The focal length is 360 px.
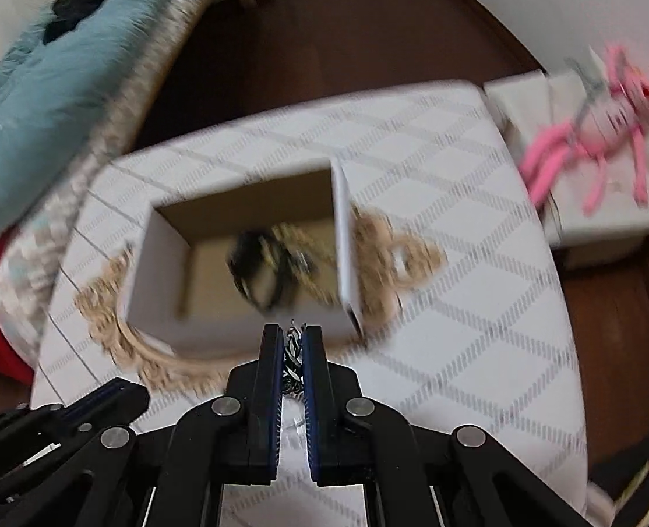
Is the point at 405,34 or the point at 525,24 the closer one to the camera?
the point at 525,24

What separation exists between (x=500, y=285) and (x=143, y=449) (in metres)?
0.273

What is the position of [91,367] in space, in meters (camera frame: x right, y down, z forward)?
(-0.246, 0.117, 0.315)

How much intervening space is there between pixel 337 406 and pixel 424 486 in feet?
0.107

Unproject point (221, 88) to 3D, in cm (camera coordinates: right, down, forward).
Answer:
(-40.6, -70.7, 128.4)

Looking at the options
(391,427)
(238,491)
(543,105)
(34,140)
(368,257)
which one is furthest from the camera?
(543,105)

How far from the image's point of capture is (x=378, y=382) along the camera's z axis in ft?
0.843

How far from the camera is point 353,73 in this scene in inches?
44.68

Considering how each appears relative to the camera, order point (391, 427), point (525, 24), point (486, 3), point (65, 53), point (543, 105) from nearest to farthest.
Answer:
1. point (391, 427)
2. point (65, 53)
3. point (543, 105)
4. point (525, 24)
5. point (486, 3)

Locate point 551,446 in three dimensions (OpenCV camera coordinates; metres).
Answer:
(0.169, 0.135, 0.199)

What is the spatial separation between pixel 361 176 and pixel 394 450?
309mm

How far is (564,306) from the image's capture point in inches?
9.67

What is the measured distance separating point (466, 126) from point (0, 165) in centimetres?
65.4

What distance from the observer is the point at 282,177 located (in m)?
0.282

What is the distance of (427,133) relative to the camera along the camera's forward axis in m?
0.355

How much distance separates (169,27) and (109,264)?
801mm

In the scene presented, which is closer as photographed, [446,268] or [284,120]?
[446,268]

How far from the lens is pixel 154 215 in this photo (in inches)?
11.91

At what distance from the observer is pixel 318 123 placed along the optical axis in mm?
398

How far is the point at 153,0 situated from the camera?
0.718 meters

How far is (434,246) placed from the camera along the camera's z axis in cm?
29.7

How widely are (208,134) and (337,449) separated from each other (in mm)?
452
